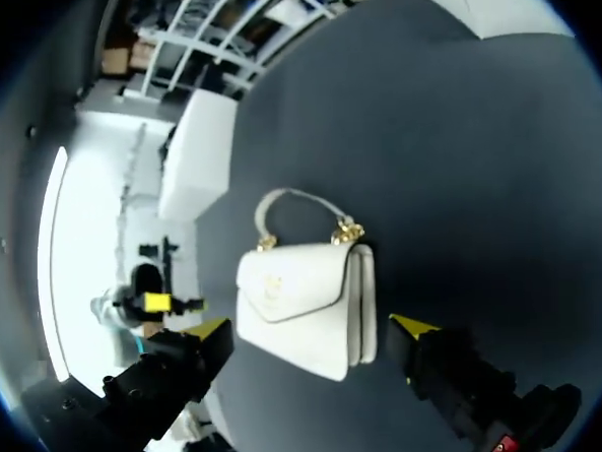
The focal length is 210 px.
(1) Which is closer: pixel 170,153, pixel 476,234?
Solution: pixel 476,234
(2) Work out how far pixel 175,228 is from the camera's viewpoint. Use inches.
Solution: 100.8
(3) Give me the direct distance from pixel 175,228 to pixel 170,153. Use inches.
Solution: 89.8
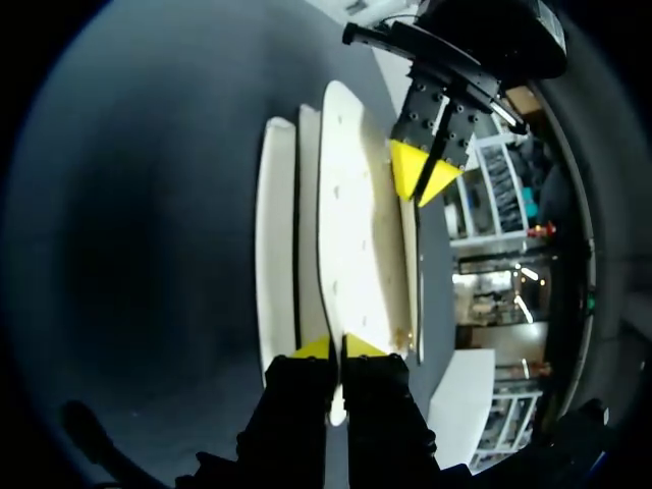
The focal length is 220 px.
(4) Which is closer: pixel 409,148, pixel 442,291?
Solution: pixel 409,148
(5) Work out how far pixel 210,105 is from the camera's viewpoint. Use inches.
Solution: 4.0
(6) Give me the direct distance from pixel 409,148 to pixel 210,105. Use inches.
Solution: 5.4
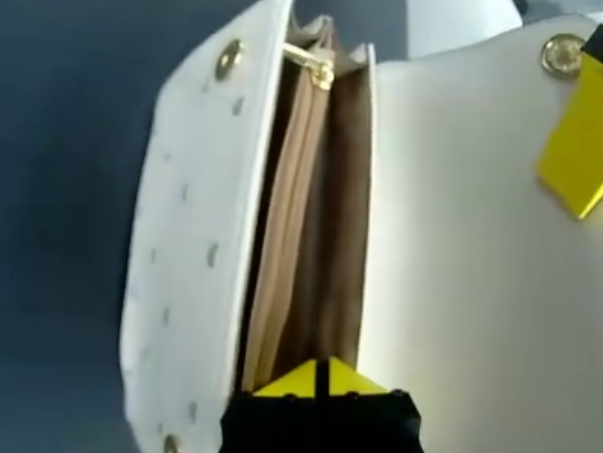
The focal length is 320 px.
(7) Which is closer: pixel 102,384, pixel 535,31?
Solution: pixel 535,31
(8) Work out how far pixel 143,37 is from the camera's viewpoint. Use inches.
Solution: 7.6
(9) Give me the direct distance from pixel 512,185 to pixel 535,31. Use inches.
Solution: 2.6
